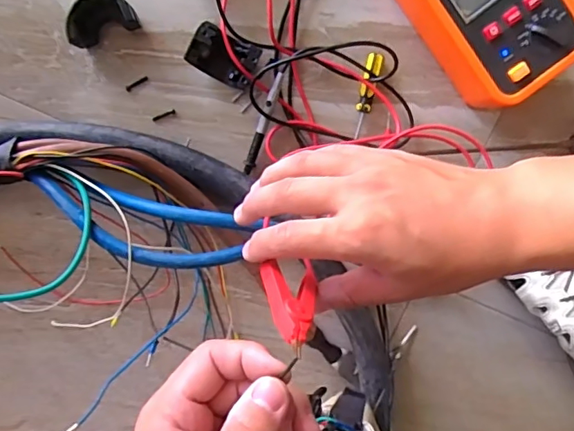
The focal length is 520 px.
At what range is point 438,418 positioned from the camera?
54.8 centimetres

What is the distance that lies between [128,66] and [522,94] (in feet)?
1.135

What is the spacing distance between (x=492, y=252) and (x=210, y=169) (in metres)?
0.265

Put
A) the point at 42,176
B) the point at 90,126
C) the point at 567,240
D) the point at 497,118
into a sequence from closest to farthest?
1. the point at 567,240
2. the point at 42,176
3. the point at 90,126
4. the point at 497,118

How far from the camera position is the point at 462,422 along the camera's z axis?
55.1 cm

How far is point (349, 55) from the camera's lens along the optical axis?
46.8 cm

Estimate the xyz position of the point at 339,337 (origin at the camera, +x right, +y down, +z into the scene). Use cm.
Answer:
(5.2, 12.1, 51.8)

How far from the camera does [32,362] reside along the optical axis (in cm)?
50.6

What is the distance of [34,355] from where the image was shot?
50.5 centimetres

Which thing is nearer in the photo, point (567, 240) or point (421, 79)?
point (567, 240)

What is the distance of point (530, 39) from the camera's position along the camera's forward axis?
427 mm

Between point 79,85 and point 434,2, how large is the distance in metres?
0.319

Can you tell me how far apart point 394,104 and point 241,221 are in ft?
0.732

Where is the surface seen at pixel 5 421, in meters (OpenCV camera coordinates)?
(-0.283, 0.207, 0.515)

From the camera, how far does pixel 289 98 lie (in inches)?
18.93

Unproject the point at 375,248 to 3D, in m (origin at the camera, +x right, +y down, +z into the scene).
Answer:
(0.044, 0.016, 0.260)

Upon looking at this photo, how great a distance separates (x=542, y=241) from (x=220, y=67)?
320 millimetres

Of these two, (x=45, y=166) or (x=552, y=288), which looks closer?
(x=45, y=166)

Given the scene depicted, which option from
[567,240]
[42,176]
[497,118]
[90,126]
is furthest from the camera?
[497,118]

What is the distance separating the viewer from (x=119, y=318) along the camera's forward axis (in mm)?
494

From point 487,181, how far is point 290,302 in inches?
4.70

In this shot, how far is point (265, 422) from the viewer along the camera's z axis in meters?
0.233

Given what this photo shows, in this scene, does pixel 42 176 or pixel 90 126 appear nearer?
pixel 42 176
